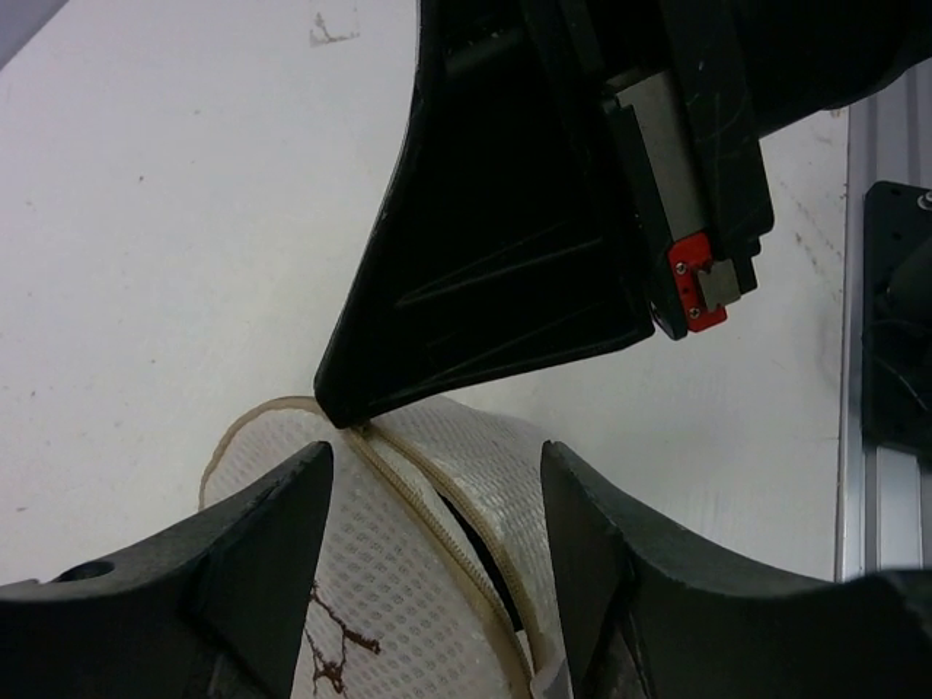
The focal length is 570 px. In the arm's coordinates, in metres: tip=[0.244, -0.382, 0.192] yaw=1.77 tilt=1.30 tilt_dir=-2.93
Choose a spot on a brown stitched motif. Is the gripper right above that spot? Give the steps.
Brown stitched motif: at (328, 670)
Spot straight below the gripper: (444, 450)
Gap right in the image ≈ -0.035 m
Gap up in the image ≈ -0.054 m
Image right, in the arm's axes = (cos(yaw), sin(yaw)) = (cos(1.77), sin(1.77)) = (-0.198, 0.980)
Image up, in the arm's axes = (-sin(yaw), cos(yaw)) = (-0.980, -0.198)
Move = gap right * image right + gap up * image up = -0.035 * (-0.198, 0.980) + (-0.054) * (-0.980, -0.198) = (0.060, -0.024) m
Target = tip + move = (0.244, -0.382) + (0.060, -0.024) = (0.304, -0.406) m
Distance to move = sqrt(0.060^2 + (-0.024)^2) = 0.065 m
Lined up (within 0.02 m)? 0.065 >= 0.02, so no
